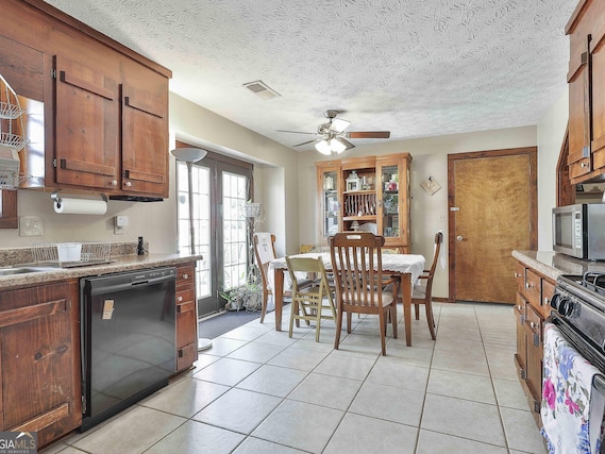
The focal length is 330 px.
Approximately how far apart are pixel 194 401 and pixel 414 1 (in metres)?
2.77

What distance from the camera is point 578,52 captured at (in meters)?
1.80

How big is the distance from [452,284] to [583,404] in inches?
162

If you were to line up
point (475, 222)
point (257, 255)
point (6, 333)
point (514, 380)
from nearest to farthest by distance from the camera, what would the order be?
point (6, 333)
point (514, 380)
point (257, 255)
point (475, 222)

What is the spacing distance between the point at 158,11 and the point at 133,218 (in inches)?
64.5

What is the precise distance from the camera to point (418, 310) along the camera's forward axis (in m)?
3.69

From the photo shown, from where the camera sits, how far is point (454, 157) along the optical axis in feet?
15.5

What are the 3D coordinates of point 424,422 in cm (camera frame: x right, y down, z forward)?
(68, 109, 184)

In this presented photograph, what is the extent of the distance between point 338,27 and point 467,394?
2522 mm

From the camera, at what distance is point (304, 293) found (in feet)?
10.8

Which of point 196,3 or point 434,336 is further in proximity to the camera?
point 434,336

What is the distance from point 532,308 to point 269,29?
232 cm

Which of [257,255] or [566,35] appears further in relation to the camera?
[257,255]

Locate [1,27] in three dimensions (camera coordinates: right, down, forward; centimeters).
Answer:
(-158, -105, 178)

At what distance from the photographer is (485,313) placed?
161 inches

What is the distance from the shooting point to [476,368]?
8.22ft

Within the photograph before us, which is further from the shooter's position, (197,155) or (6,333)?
(197,155)

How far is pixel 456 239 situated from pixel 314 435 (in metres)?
3.78

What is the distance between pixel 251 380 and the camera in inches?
94.1

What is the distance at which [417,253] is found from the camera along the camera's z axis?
196 inches

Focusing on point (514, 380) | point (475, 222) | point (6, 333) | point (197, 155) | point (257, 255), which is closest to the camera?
point (6, 333)

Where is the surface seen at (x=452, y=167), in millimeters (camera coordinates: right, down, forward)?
(2165, -860, 4747)

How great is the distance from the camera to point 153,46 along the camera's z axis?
2.40m
